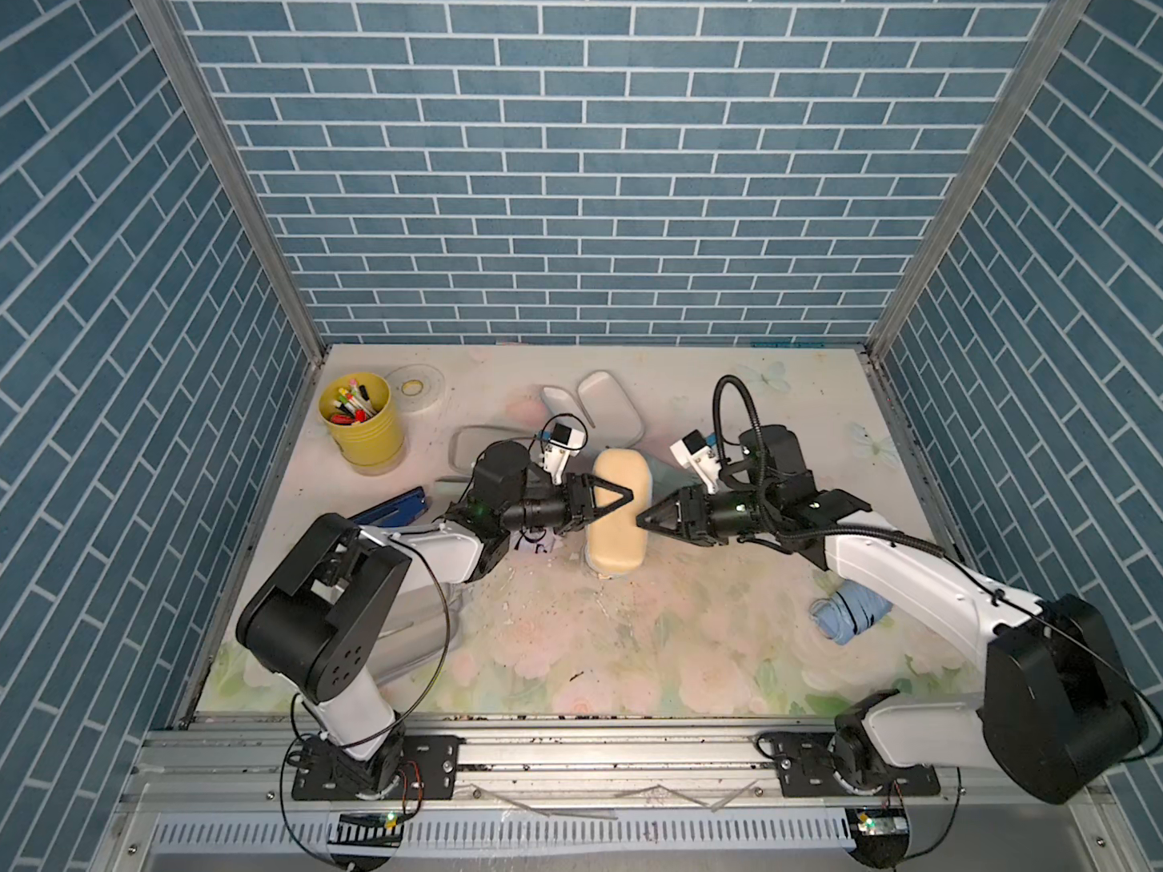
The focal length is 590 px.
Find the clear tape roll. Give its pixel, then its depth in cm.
(415, 388), 116.5 cm
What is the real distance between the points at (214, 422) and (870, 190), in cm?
113.7
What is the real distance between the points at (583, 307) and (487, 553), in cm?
63.0
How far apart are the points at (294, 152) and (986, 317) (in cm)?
114.5
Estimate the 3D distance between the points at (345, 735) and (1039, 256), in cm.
107.8
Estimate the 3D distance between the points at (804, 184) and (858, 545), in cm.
66.2
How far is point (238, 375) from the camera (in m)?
0.990
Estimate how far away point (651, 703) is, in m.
0.805
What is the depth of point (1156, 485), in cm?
67.6
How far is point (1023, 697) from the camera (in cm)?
42.2
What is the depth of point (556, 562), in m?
0.934
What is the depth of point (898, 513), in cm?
100.8
